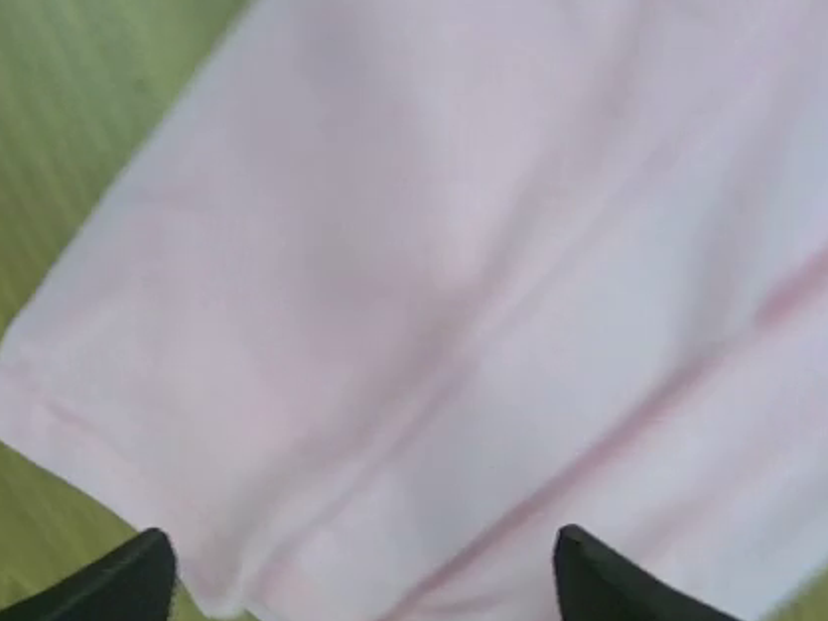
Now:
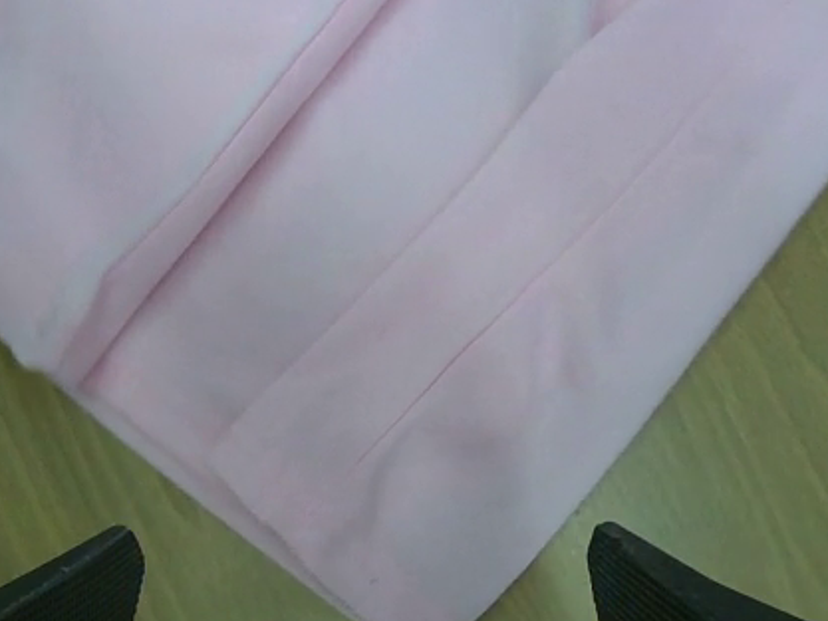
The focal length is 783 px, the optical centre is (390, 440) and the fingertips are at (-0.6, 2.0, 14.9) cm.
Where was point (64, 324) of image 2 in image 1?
[242, 581]
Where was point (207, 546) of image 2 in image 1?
out of view
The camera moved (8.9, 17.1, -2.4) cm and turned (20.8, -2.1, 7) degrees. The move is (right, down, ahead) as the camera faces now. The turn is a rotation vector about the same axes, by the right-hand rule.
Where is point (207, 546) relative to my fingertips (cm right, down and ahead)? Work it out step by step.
Same point in image 1: out of view, so can't triangulate
Estimated depth ≈ 25.8 cm
Right of the camera = (x - centre x) · depth / focal length = (207 - 390) · 25.8 / 783 = -6.0 cm
Down from the camera = (y - centre y) · depth / focal length = (546 - 440) · 25.8 / 783 = 3.5 cm
Offset = (right, down, depth) - fingertips = (-6.0, 3.5, 25.8) - (-0.6, 2.0, 14.9) = (-5.4, 1.5, 10.9) cm
If I closed now, would that point be between the fingertips? no
